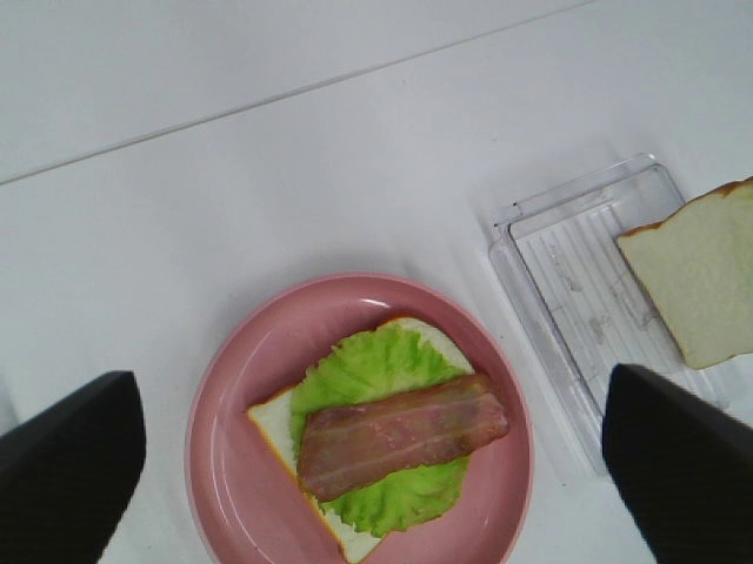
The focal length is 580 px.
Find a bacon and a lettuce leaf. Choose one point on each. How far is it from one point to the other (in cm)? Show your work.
Bacon: at (359, 443), depth ~ 34.4 cm
Lettuce leaf: at (372, 364), depth ~ 36.1 cm
Difference across the image ~ 4.4 cm
Depth difference = 36.1 - 34.4 = 1.7 cm
Straight-line distance = sqrt(difference across the image**2 + depth difference**2) = sqrt(4.4**2 + 1.7**2) = 4.7 cm
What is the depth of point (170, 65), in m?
0.416
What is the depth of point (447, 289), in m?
0.411
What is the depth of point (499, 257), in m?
0.423
